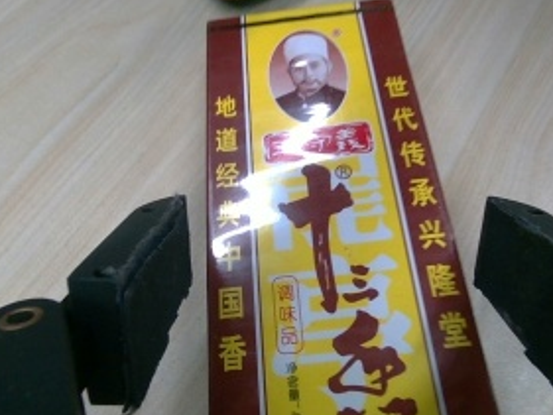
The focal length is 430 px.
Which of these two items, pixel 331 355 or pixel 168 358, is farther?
pixel 168 358

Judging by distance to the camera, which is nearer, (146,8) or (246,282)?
(246,282)

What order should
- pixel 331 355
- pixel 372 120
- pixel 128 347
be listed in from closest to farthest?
pixel 128 347
pixel 331 355
pixel 372 120

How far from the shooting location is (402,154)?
4.20 inches

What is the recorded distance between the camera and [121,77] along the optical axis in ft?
0.519

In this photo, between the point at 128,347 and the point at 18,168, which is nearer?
the point at 128,347

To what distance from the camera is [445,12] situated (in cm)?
15.5

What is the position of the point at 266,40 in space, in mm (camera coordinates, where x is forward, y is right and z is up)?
(127, -3, 50)

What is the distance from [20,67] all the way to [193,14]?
0.069m

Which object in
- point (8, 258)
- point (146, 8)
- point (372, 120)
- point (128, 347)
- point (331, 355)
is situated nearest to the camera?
point (128, 347)

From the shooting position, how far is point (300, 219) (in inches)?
4.05

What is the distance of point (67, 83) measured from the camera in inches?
6.31

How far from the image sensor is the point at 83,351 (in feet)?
0.224

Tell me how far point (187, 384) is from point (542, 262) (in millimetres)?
89

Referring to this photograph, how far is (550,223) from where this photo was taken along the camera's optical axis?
0.078 meters

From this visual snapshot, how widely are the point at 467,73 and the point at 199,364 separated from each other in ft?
0.415

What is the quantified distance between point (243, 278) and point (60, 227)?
2.82 inches

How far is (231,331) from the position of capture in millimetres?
94

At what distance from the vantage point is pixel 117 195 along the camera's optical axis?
0.455 ft

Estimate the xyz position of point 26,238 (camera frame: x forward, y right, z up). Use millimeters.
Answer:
(136, -78, -10)

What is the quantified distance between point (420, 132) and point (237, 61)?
0.057 metres

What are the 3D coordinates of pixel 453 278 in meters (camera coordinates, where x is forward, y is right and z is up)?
(0.093, 0.039, -0.016)
